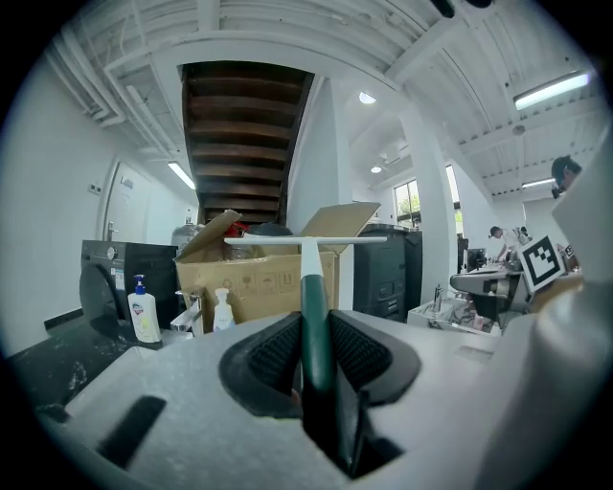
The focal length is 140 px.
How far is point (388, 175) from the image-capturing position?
530.0 cm

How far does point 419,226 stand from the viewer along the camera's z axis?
15.850 feet

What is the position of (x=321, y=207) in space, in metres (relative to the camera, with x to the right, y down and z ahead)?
(0.080, -0.262, 1.033)

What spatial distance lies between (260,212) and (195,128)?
1454 millimetres

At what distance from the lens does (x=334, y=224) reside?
0.658 m

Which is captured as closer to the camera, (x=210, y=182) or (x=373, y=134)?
(x=210, y=182)

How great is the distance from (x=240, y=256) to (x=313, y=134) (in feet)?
4.316

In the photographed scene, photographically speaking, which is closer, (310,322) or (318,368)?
(318,368)

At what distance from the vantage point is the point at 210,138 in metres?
1.226

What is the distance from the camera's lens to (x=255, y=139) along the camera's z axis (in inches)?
53.98

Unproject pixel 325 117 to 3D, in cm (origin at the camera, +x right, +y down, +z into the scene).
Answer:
(12.2, -104.1, 96.8)

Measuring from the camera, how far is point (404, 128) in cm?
111.3

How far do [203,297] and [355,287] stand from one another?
2.994 ft

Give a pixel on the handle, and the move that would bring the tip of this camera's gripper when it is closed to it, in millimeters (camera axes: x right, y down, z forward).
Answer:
[314,315], offset (-5, 0, -11)

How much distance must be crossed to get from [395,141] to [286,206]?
4.620 metres

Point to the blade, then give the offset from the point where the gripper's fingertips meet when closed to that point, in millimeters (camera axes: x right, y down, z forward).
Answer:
(306, 240), offset (-12, -56, 55)

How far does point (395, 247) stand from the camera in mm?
1041

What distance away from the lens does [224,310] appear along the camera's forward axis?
1.119 feet

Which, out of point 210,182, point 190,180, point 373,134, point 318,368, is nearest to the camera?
point 318,368
